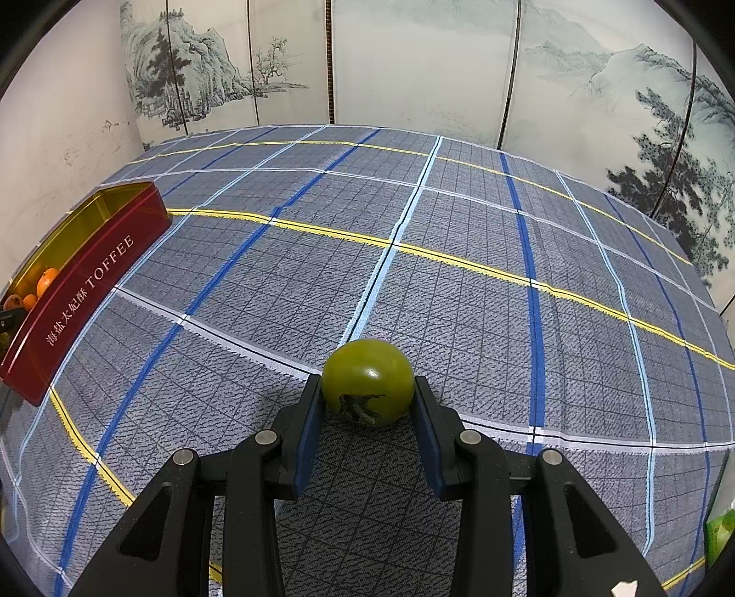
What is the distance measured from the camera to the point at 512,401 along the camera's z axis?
4.77 inches

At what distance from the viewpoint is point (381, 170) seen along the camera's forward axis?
28.4 centimetres

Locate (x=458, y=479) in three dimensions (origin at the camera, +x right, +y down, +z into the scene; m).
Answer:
(0.025, 0.045, 0.064)

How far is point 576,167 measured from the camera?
1.693 feet

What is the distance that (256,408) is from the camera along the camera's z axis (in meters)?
0.120

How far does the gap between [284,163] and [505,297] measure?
297 mm

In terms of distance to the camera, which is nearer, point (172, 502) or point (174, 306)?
point (172, 502)

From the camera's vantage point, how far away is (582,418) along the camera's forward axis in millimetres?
111

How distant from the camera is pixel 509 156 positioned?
0.360 metres

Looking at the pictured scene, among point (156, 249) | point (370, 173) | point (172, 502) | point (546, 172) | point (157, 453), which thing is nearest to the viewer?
point (172, 502)

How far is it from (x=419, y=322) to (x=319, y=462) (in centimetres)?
8.9

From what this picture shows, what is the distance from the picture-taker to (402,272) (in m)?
0.178

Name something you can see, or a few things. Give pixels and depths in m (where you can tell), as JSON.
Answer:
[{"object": "bench", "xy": [460, 294], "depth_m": 0.166}, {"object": "folding screen", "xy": [414, 64]}, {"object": "green tomato", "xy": [368, 381], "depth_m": 0.099}, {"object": "red tin", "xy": [92, 271]}]

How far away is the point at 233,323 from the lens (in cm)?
15.1

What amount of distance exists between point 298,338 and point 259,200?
0.168 meters

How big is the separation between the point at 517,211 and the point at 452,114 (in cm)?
56.9

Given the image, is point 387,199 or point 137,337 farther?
point 387,199

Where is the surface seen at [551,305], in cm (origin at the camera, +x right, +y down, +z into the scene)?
(12.6, -0.4, 16.1)
